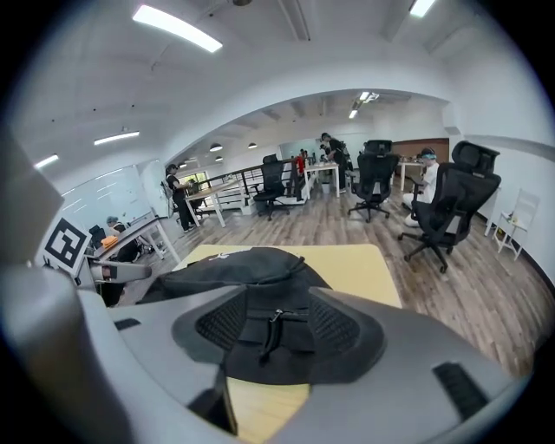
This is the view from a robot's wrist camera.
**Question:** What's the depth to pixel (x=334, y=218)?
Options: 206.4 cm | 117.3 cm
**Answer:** 206.4 cm

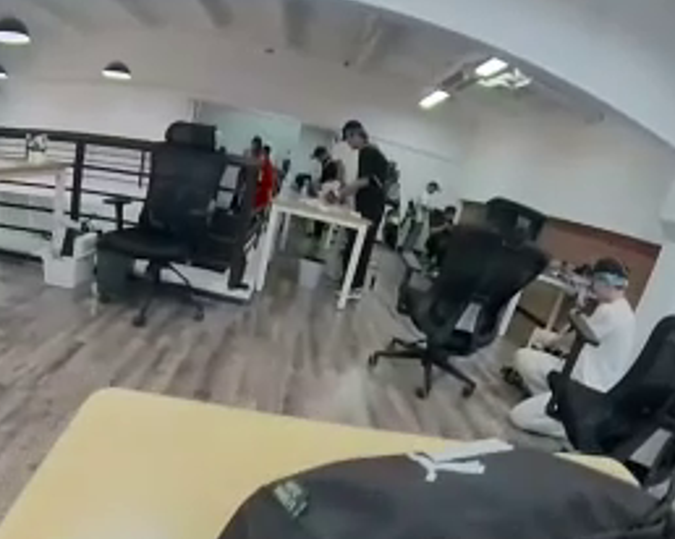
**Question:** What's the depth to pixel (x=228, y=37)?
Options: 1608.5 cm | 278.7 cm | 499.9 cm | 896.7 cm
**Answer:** 499.9 cm

